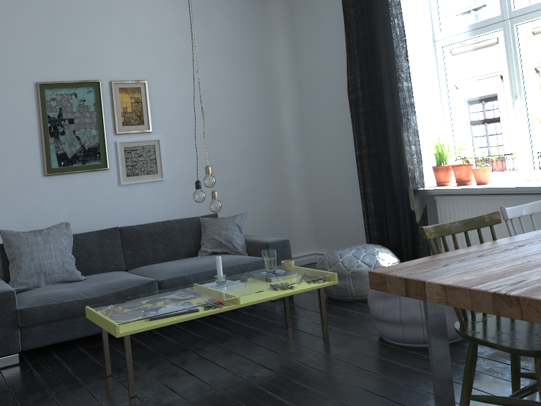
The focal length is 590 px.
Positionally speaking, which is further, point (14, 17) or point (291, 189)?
point (291, 189)

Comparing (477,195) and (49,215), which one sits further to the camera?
(49,215)

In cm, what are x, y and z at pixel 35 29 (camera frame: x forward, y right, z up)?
(497, -205, 150)

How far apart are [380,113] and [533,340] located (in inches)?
133

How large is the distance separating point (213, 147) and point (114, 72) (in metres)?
1.21

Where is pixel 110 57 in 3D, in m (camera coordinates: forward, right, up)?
(5.32, -1.48, 1.34)

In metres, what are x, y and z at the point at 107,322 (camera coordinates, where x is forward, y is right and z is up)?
(3.13, -0.85, -0.62)

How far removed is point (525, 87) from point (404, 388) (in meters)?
2.85

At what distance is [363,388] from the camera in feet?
9.68

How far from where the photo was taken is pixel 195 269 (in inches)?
180

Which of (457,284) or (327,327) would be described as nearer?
(457,284)

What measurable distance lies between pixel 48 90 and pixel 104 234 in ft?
4.44

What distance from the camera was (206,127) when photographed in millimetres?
5839

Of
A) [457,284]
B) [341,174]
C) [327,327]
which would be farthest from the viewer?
[341,174]

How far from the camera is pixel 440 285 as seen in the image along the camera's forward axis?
1789 millimetres

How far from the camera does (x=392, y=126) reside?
505cm

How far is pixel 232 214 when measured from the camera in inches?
236

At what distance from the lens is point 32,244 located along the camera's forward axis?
14.5 ft

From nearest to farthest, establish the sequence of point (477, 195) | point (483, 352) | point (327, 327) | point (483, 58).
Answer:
point (483, 352) < point (327, 327) < point (477, 195) < point (483, 58)

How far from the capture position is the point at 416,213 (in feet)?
16.2

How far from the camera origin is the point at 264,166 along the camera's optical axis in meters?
6.19

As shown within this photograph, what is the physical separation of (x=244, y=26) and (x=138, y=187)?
2052 millimetres

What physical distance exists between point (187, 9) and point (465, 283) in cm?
472
